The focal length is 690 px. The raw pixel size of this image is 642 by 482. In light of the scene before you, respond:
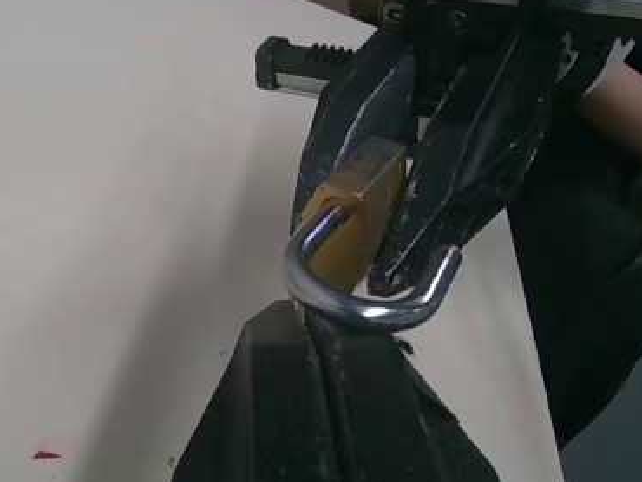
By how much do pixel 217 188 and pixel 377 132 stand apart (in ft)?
0.564

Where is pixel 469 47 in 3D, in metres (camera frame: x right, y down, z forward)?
(0.030, -0.040, 0.144)

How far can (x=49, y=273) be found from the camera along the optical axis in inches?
8.54

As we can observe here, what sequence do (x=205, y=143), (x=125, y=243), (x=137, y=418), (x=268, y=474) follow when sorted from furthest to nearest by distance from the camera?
1. (x=205, y=143)
2. (x=125, y=243)
3. (x=137, y=418)
4. (x=268, y=474)

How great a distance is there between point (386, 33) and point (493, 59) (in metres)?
0.023

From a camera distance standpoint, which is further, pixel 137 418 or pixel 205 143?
pixel 205 143

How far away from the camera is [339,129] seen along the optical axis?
12.6 cm

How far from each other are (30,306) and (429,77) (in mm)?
137

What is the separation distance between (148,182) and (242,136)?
0.072 meters

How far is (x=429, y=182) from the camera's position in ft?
0.373

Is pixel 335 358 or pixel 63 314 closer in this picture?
pixel 335 358

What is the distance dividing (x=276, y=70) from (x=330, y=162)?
54mm

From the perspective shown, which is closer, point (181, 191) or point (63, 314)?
point (63, 314)

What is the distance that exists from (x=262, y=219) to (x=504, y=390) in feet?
0.391

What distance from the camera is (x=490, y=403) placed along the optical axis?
0.269m

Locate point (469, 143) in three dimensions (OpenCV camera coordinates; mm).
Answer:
(25, -17, 120)

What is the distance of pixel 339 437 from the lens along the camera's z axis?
6.5cm

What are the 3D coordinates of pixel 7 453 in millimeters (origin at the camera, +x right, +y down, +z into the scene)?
(-80, 54, 165)

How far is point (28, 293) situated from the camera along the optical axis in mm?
207

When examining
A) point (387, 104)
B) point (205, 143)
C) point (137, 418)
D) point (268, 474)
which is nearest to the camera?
point (268, 474)

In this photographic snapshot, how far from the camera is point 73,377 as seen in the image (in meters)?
0.190

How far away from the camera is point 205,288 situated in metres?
0.242

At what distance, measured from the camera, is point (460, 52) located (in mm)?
145
